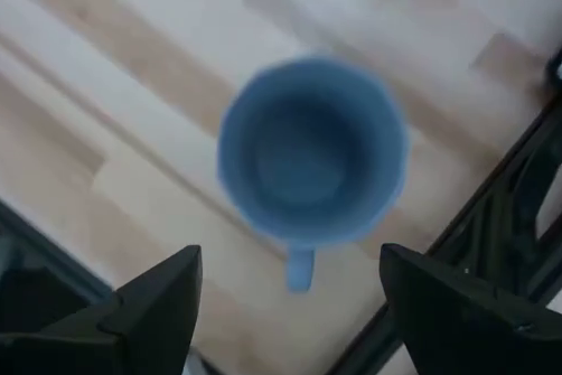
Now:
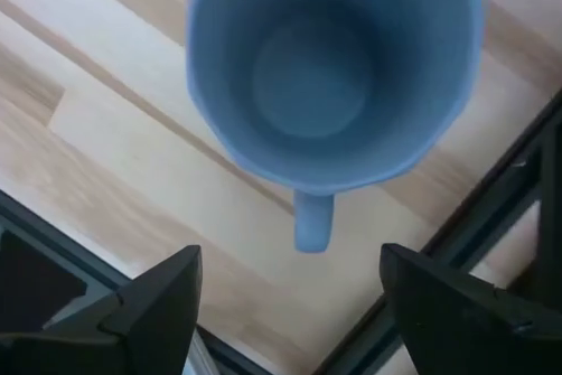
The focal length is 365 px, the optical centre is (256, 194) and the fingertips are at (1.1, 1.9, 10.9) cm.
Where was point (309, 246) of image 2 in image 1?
[296, 284]
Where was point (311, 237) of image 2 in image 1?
[298, 277]
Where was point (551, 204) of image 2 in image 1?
[475, 269]
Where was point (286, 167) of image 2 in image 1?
[283, 227]
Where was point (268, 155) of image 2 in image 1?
[268, 218]
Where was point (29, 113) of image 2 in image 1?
[76, 175]
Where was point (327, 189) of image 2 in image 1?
[312, 245]
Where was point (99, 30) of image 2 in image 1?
[140, 115]
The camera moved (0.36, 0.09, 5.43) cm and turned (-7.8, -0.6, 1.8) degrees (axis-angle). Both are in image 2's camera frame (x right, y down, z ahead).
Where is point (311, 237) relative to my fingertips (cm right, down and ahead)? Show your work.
Same point in image 1: (298, 277)
Lens distortion: small, but the parallax is too slight for a reliable depth
Depth ≈ 13.4 cm
Right of the camera = (x - centre x) * depth / focal length = (311 - 256) * 13.4 / 365 = 2.0 cm
Down from the camera = (y - centre y) * depth / focal length = (237 - 194) * 13.4 / 365 = 1.6 cm
Offset = (right, down, depth) - fingertips = (2.0, 1.6, 13.4) - (1.1, 1.9, 10.9) = (0.9, -0.3, 2.5) cm
Between the fingers? no
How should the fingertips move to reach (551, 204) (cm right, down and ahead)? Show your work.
Same point in image 1: (475, 269)
Lens distortion: small
With the camera's turn undone = (475, 269) rotated by (7.8, 0.6, -1.8) degrees = (478, 212)
Parallax in x = 478 - 551 = -73 px
Pixels from centre = 478 - 256 = 222 px
Depth = (focal length * move right - pixels from centre * move ahead) / parallax = (365 * 0.36 - 222 * 5.43) / (-73) = (131.4 - 1205.46) / (-73) = -1074.06 / (-73) = 14.7 cm
Right of the camera = (x - centre x) * depth / focal length = (551 - 256) * 14.7 / 365 = 11.9 cm
Down from the camera = (y - centre y) * depth / focal length = (204 - 194) * 14.7 / 365 = 0.4 cm
Offset = (right, down, depth) - fingertips = (11.9, 0.4, 14.7) - (1.1, 1.9, 10.9) = (10.8, -1.5, 3.8) cm
Between the fingers? no
